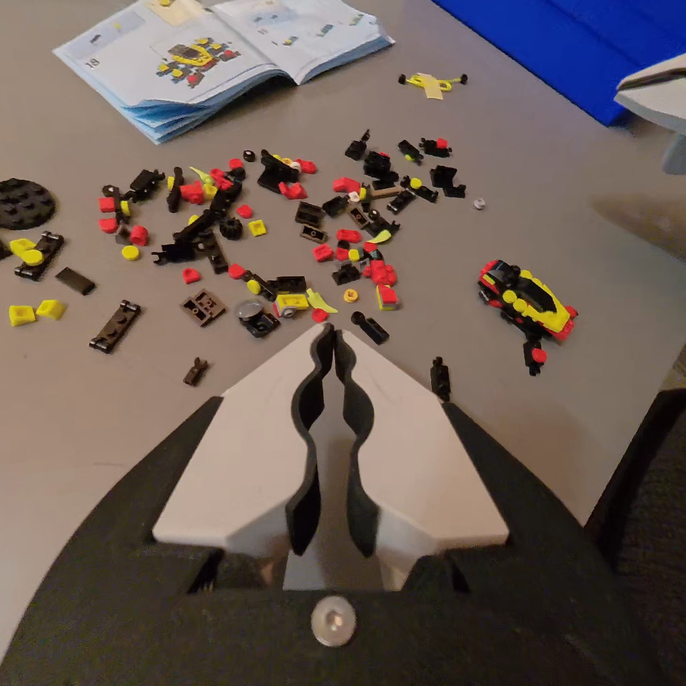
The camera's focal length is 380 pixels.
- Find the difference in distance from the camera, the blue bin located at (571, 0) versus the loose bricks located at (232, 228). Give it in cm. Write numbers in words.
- Fourteen centimetres
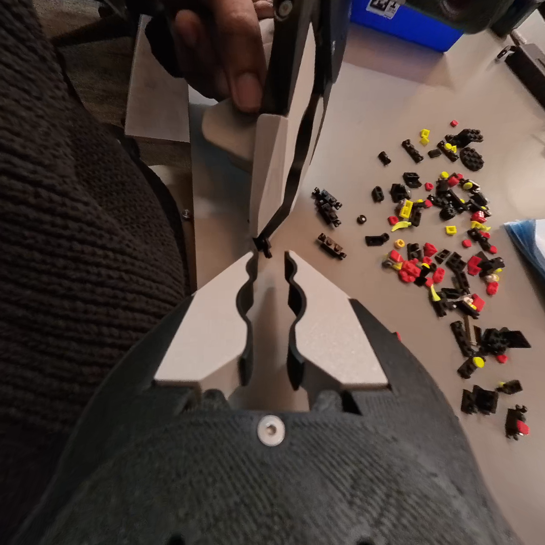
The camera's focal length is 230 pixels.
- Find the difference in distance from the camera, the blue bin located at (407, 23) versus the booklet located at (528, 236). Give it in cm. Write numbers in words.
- Six centimetres
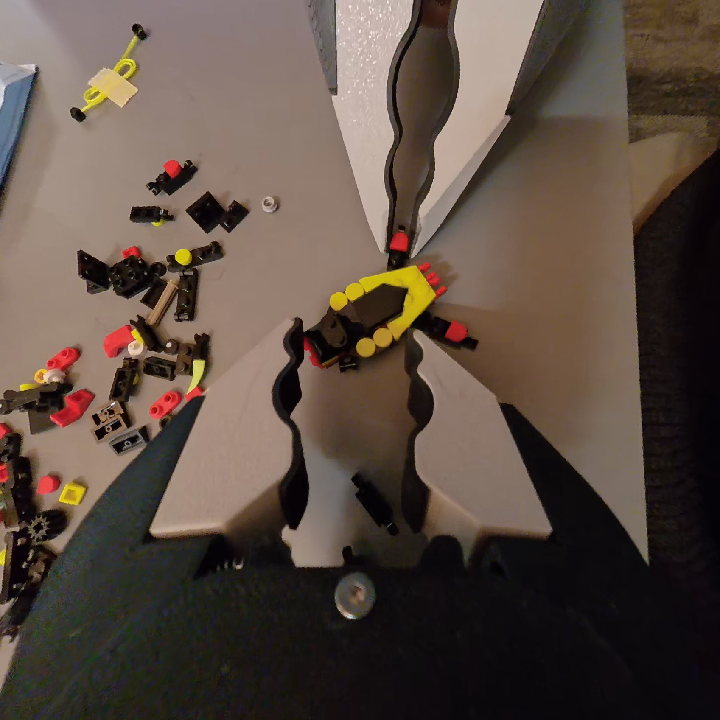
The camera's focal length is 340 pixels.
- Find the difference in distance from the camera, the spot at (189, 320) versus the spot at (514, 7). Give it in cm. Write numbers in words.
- Seven centimetres
